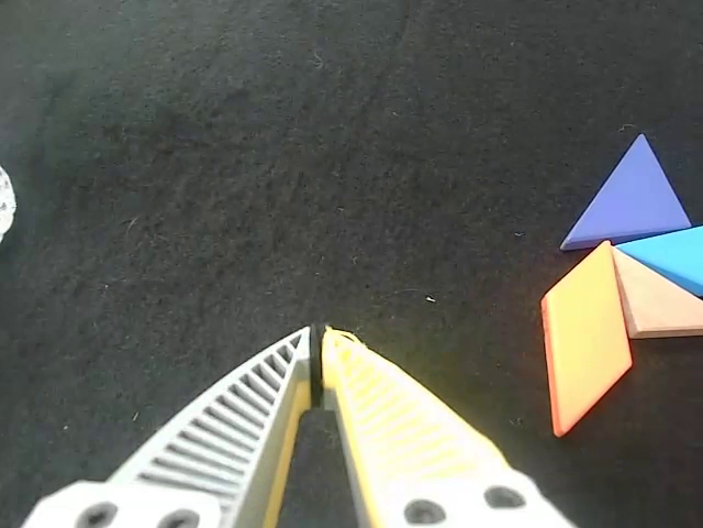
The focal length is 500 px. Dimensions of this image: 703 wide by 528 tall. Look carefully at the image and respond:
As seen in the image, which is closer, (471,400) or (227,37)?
(471,400)

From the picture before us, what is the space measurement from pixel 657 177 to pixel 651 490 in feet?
0.370

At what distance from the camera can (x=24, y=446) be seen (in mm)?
172

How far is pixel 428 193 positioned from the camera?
208 mm

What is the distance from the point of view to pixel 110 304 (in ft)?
0.642

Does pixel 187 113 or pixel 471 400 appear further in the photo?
pixel 187 113

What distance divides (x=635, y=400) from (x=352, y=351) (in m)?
0.103

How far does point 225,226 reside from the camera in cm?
20.9

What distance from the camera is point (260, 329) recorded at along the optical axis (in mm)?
185

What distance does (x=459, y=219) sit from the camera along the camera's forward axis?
20.1 cm

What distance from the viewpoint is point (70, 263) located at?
207mm

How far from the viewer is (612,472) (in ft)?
0.501

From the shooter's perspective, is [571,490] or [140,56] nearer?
[571,490]

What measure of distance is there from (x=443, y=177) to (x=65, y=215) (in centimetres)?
16.4

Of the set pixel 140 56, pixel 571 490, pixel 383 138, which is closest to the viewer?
pixel 571 490

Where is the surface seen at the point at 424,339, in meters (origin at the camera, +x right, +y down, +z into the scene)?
(0.030, 0.029, 0.178)

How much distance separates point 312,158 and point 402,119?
4.6 centimetres

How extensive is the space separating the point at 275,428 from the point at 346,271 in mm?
102

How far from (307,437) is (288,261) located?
67 mm

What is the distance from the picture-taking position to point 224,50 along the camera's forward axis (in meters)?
0.263

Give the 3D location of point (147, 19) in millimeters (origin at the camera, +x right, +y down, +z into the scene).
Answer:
(-107, -133, 280)

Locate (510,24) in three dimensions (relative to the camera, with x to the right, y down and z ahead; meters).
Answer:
(0.086, -0.118, 0.254)

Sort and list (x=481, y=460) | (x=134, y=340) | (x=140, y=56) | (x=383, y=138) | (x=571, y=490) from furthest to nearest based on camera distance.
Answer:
1. (x=140, y=56)
2. (x=383, y=138)
3. (x=134, y=340)
4. (x=571, y=490)
5. (x=481, y=460)
